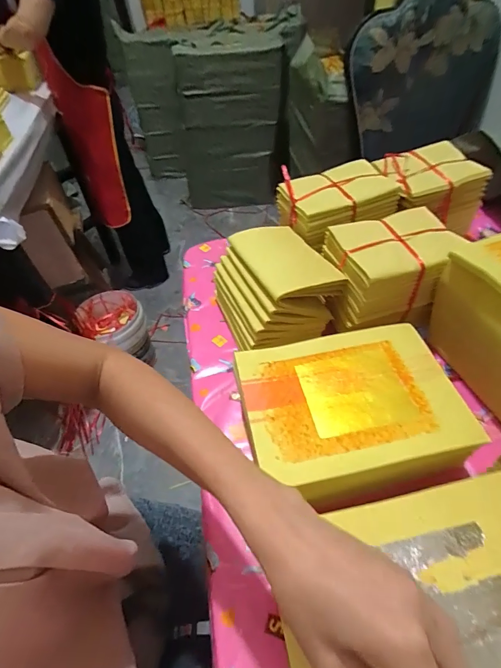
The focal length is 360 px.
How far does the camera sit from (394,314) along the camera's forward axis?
498mm

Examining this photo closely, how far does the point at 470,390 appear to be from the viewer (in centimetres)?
46.6

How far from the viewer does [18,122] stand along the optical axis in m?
1.33

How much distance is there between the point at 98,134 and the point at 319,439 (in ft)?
4.86

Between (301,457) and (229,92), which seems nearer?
(301,457)

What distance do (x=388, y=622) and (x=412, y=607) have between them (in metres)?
0.02

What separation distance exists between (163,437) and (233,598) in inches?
7.53

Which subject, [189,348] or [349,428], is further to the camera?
[189,348]

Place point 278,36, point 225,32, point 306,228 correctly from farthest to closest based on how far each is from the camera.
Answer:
point 278,36, point 225,32, point 306,228

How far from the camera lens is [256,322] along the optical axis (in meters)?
0.48

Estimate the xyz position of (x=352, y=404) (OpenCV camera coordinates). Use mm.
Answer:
(106, 73, 373)

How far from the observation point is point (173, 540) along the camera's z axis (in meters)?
0.53

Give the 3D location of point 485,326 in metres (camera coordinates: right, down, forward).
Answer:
(0.280, -0.009, 0.425)

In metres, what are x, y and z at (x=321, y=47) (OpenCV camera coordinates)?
(0.267, -1.075, 1.338)

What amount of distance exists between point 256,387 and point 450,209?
0.48m

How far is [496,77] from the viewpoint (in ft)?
3.40

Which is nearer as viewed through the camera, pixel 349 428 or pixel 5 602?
pixel 5 602

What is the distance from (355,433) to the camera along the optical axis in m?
0.35

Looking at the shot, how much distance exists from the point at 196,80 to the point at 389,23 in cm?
126.5

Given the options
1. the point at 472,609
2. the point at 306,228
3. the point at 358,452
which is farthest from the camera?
the point at 306,228

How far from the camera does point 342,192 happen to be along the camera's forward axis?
22.27 inches

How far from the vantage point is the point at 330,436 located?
352 millimetres

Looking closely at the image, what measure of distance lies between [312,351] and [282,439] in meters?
0.12
